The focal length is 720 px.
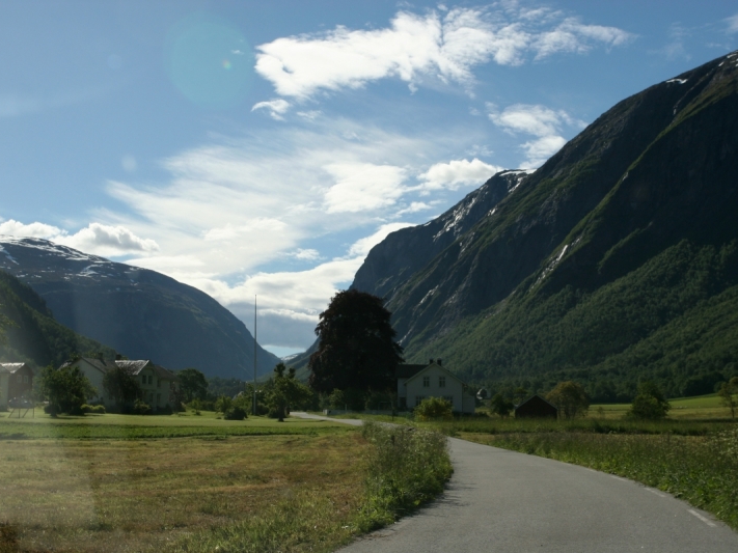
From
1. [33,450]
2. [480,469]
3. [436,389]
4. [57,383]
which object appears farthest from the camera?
[436,389]

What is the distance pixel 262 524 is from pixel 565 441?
1902 cm

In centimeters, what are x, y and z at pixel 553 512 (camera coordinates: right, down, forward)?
(321, 409, 1242)

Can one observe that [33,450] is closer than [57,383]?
Yes

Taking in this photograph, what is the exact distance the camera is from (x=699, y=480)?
1431cm

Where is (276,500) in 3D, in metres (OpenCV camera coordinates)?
(-1.89, 4.59, 14.69)

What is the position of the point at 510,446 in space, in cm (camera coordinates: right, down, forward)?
(632, 763, 3204)

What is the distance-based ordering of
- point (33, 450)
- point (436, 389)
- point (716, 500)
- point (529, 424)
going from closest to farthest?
point (716, 500) → point (33, 450) → point (529, 424) → point (436, 389)

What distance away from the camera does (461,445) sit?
32341 mm

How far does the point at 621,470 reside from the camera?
19694mm

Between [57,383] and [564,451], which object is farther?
[57,383]

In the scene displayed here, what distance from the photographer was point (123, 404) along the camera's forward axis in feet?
248

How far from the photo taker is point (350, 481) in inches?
711

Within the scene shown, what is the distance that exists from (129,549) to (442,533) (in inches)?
174

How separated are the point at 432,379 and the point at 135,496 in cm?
6488

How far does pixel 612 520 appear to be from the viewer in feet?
37.9

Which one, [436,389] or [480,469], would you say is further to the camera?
[436,389]

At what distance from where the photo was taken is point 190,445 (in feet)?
105

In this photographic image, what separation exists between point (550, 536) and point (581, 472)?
10420 millimetres

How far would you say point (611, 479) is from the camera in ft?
59.0

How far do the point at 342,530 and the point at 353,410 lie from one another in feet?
209

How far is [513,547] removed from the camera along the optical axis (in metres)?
9.44

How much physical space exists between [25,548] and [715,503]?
36.4 ft
